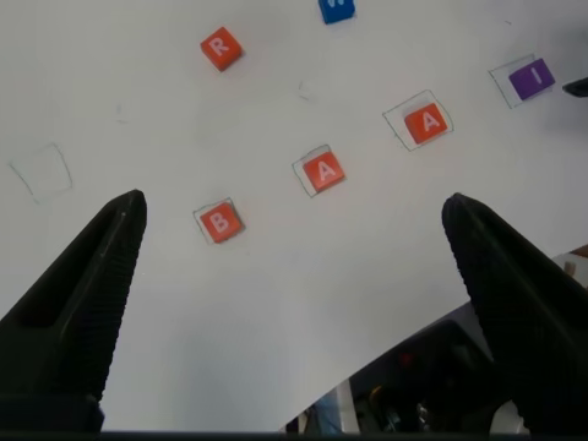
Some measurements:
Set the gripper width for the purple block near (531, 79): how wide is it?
approximately 3.9 centimeters

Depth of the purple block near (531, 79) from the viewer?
approximately 40.8 centimeters

